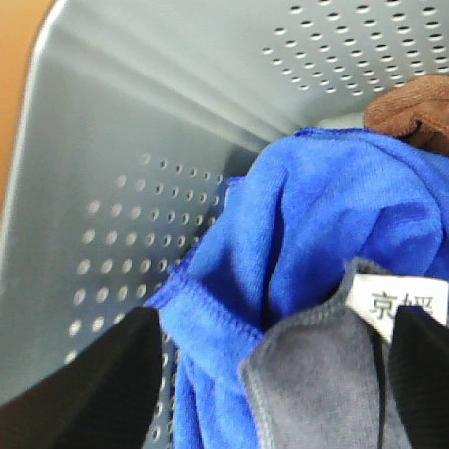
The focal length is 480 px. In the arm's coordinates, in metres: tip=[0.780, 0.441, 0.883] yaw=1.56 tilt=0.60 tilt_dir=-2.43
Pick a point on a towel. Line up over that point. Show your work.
Towel: pixel (316, 392)
Where the gripper would land: (320, 321)
Error right in the picture ≈ -0.006 m
Error up in the picture ≈ -0.025 m
Picture right, in the arm's axes = (cos(yaw), sin(yaw)) = (cos(1.56), sin(1.56)) = (0.011, 1.000)
Picture up, in the arm's axes = (-sin(yaw), cos(yaw)) = (-1.000, 0.011)
Move = error right × picture right + error up × picture up = -0.006 × (0.011, 1.000) + (-0.025) × (-1.000, 0.011) = (0.025, -0.006) m
New position = tip + move = (0.780, 0.441) + (0.025, -0.006) = (0.805, 0.435) m
Distance to move = √(0.025² + (-0.006)²) = 0.026 m
Lined up to begin with (within 0.02 m)? 0.026 ≥ 0.02, so no
